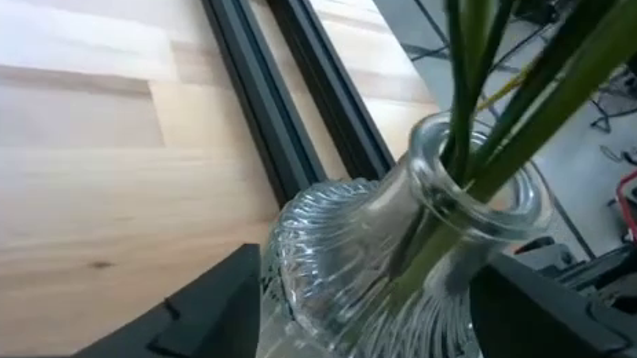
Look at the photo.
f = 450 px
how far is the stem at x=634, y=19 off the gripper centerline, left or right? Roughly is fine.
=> right 0.03 m
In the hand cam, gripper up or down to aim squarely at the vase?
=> down
